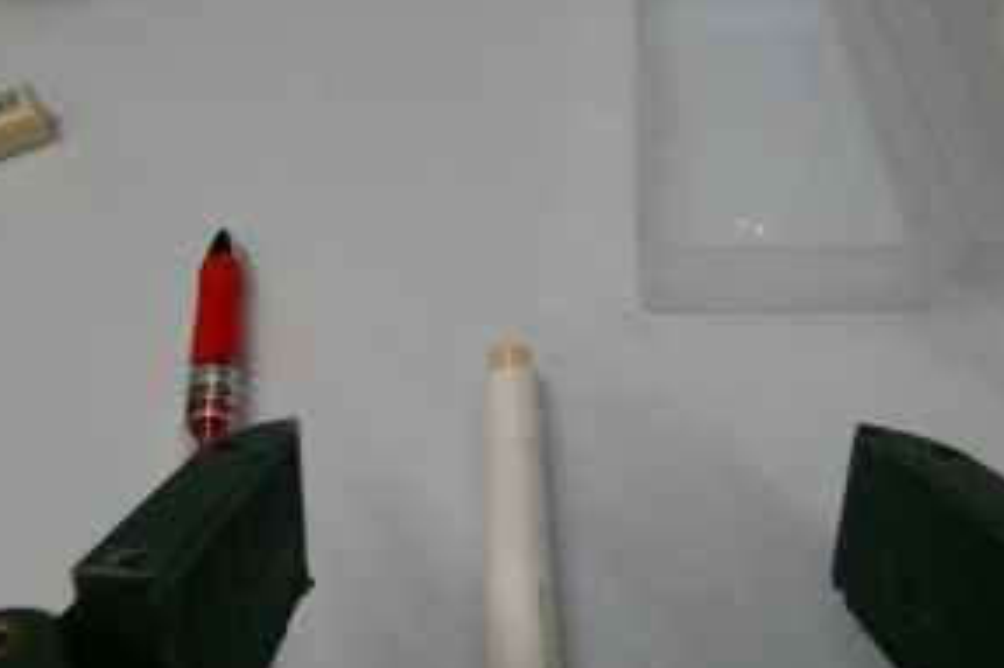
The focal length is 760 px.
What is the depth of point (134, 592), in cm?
6.3
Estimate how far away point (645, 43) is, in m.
0.264
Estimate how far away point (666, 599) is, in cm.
14.4
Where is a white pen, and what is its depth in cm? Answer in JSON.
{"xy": [526, 568], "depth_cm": 14.3}
